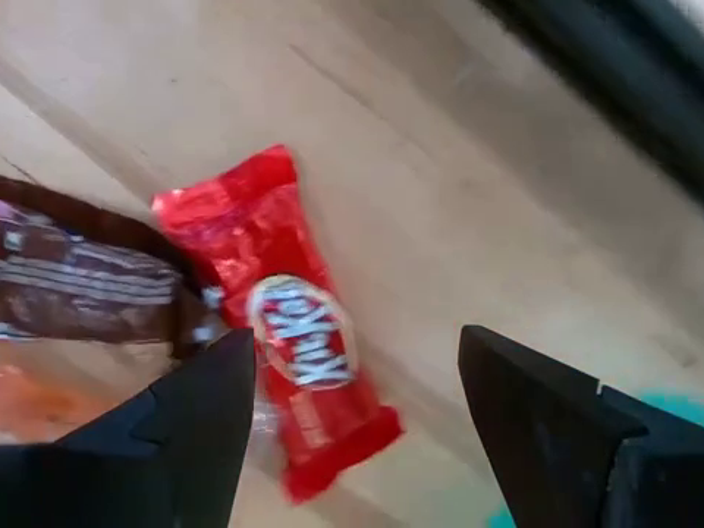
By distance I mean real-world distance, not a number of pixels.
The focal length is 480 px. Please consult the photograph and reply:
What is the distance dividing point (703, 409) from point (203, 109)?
0.170 metres

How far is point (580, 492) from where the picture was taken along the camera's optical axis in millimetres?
68

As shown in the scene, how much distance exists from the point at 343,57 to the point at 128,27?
0.192 feet

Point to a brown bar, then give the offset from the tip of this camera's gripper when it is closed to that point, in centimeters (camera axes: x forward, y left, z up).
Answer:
[41, 275], offset (-0.2, 7.7, 1.6)

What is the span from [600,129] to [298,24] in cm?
8.6

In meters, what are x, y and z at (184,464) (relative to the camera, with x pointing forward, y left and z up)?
(0.062, 0.023, -0.027)

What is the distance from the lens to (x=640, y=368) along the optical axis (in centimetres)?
14.5

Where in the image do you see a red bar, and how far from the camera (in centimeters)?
(294, 330), 12.3 centimeters

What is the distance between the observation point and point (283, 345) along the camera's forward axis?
12.2 centimetres

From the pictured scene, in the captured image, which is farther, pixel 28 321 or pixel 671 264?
pixel 671 264

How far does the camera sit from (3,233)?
0.112m

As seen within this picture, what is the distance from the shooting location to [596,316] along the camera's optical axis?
142mm

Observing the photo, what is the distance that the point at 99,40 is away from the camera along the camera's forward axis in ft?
0.406

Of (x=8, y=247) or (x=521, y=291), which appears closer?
(x=8, y=247)

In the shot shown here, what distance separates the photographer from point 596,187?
13.5cm

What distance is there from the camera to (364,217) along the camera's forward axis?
13.5 centimetres

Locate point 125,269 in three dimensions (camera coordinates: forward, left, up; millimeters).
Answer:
(110, 54, -1)

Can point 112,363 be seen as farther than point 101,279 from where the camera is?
Yes

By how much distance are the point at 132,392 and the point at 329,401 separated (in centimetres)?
6.3
